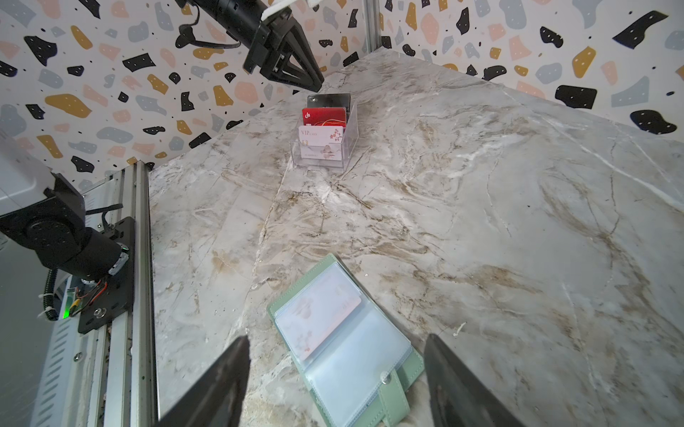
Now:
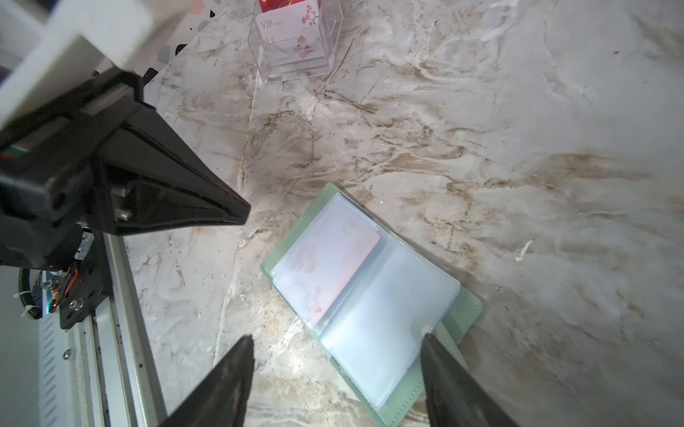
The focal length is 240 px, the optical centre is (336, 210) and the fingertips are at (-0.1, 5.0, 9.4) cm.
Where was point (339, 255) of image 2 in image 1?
[330, 309]
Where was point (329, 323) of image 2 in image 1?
[313, 361]
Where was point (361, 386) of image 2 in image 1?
[330, 416]
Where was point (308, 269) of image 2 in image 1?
[304, 316]
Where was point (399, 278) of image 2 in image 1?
[371, 334]
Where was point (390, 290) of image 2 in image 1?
[363, 342]
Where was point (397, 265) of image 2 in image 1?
[370, 324]
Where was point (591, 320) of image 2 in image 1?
[497, 387]
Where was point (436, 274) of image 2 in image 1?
[397, 335]
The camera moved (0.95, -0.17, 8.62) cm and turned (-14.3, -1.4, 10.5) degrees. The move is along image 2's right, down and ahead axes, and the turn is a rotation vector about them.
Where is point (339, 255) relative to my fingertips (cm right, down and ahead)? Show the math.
Match in image 1: (330, 309)
Lens distortion: small, but non-square pixels can throw off triangulation
Depth ~ 20.3 cm
Right of the camera ~ 0.3 cm
Down from the camera ~ 3.5 cm
From the fingertips = (right, down, depth) - fingertips = (0.3, 3.5, 20.3) - (-0.1, 5.0, 9.4) = (0.4, -1.5, 10.9) cm
Between the fingers? no
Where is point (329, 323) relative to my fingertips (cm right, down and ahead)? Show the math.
Match in image 1: (313, 361)
Lens distortion: small, but non-square pixels can throw off triangulation
Depth ~ 18.8 cm
Right of the camera ~ -0.6 cm
Down from the camera ~ 8.3 cm
From the fingertips = (right, down, depth) - fingertips = (-0.6, 8.3, 18.8) - (-0.1, 5.0, 9.4) = (-0.5, 3.3, 9.4) cm
Between the fingers? no
